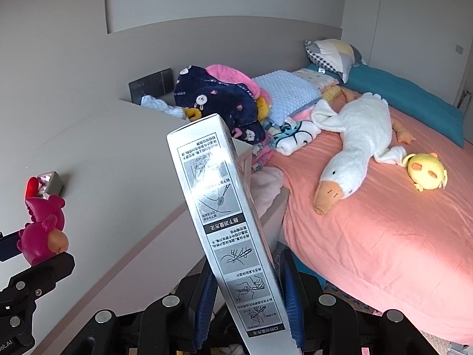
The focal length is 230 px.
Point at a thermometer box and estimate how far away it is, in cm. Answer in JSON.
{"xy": [219, 201], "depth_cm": 9.5}
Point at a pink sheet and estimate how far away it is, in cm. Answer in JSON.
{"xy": [428, 241], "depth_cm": 60.5}
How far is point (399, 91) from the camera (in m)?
1.308
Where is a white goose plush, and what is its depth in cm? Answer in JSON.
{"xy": [364, 124], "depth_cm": 83.0}
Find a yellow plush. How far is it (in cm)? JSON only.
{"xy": [426, 171], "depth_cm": 73.7}
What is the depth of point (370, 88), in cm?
139.7
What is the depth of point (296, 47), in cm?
132.8
